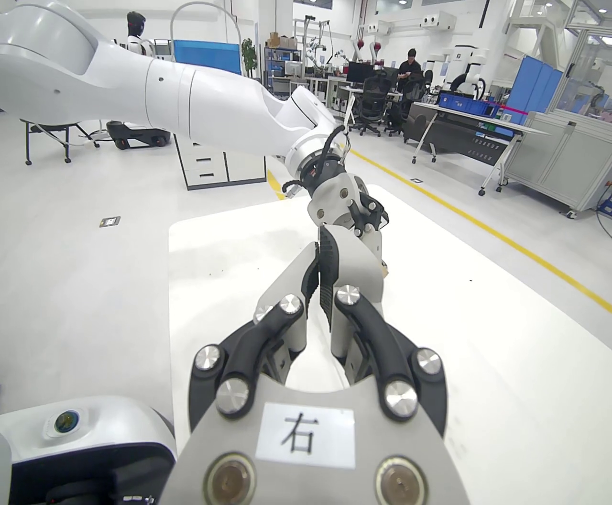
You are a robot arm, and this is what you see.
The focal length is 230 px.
What depth does the camera see the spot at (105, 165) at? 2.70 m
What depth does the camera see the spot at (519, 94) at? 5.32 m
What depth does the camera see the spot at (290, 41) at? 5.08 m
What depth does the camera see the spot at (127, 250) at? 1.48 m
What depth does the camera see the spot at (456, 223) at? 1.99 m
